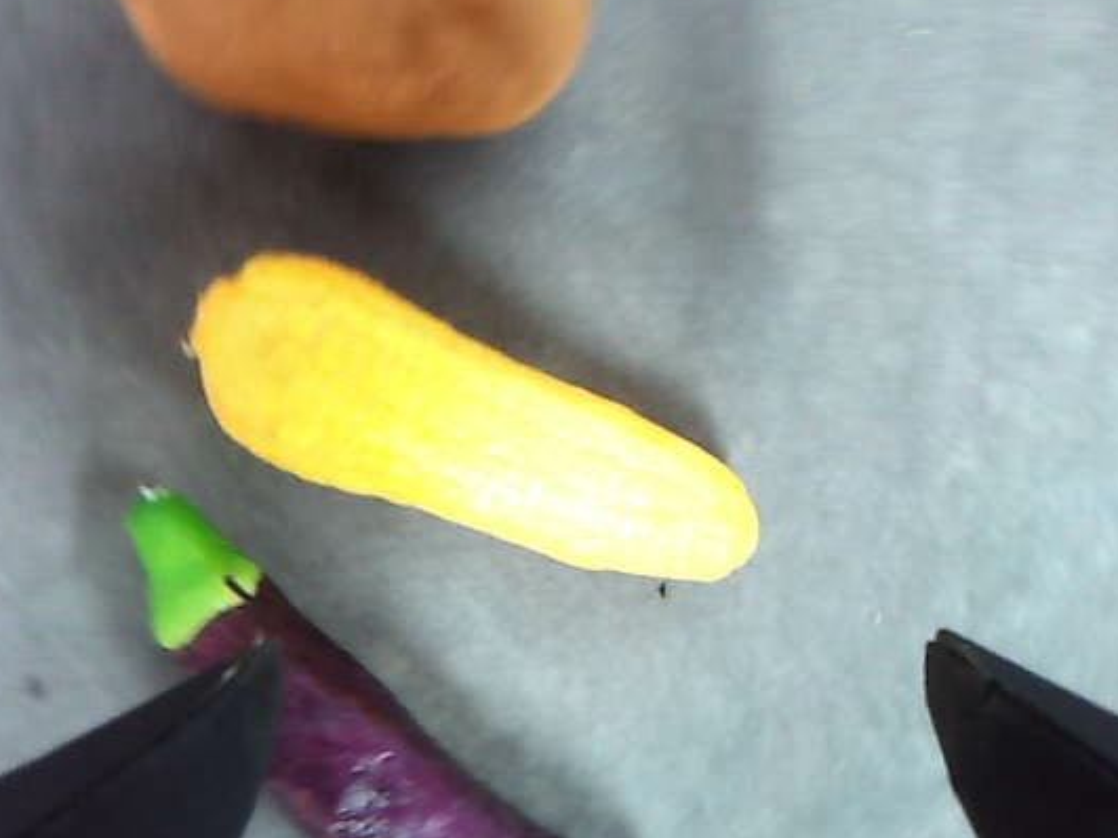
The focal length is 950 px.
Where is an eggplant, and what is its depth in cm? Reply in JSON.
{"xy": [405, 811], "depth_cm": 20.4}
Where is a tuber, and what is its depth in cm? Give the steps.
Position in the image: (363, 38)
Endpoints: (148, 51), (582, 51)
Size in pixels = 582 − 148 = 434 px
Actual size ≈ 8.7 cm
Depth = focal length × actual size ÷ size in pixels = 950 × 8.7 ÷ 434 = 19.0 cm
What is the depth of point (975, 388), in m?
0.282
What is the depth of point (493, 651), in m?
0.244
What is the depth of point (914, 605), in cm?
28.0
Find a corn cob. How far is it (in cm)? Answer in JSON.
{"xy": [470, 436], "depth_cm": 20.0}
